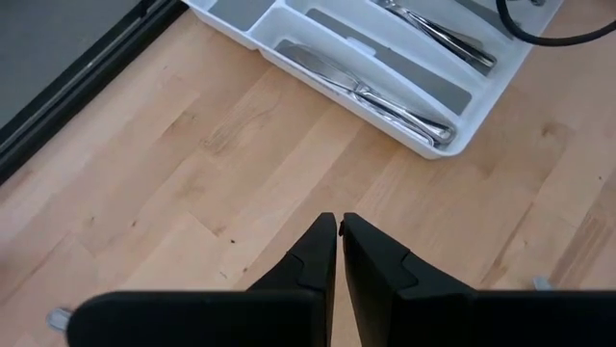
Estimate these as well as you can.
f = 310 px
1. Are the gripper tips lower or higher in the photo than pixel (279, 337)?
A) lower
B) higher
B
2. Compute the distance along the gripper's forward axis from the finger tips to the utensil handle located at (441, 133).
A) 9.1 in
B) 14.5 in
A
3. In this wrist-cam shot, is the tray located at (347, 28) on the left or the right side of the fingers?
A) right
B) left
A
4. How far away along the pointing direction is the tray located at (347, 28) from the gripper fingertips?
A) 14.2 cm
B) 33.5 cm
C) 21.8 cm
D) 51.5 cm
B
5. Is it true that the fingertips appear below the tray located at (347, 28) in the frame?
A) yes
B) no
A
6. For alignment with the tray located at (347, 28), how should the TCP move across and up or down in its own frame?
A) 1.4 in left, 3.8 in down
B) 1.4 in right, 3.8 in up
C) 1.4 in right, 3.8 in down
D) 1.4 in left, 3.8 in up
B
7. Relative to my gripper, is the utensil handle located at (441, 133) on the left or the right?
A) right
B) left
A
